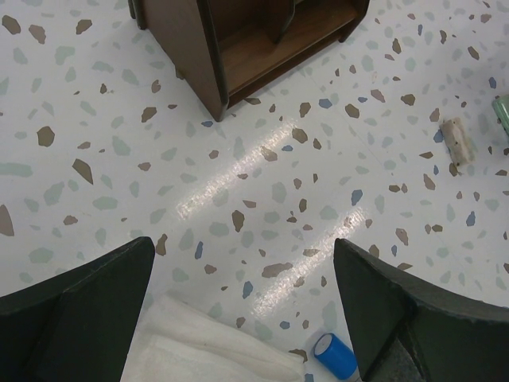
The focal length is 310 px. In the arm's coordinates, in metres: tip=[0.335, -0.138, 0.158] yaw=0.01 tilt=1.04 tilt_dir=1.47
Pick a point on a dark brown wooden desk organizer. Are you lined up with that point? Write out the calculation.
Dark brown wooden desk organizer: at (231, 47)
Going straight down, the gripper lands at: (221, 249)
Gap right in the image: about 0.002 m
Gap up in the image: about 0.177 m
Image right, in the arm's axes = (cos(yaw), sin(yaw)) = (cos(0.01), sin(0.01)) = (1.000, 0.010)
Image up, in the arm's axes = (-sin(yaw), cos(yaw)) = (-0.010, 1.000)
Move = gap right * image right + gap up * image up = 0.002 * (1.000, 0.010) + 0.177 * (-0.010, 1.000) = (0.000, 0.177) m
Goal = tip + move = (0.335, -0.138) + (0.000, 0.177) = (0.335, 0.039) m
Length of the move = sqrt(0.000^2 + 0.177^2) = 0.177 m
Lined up (within 0.02 m)? 0.177 >= 0.02, so no
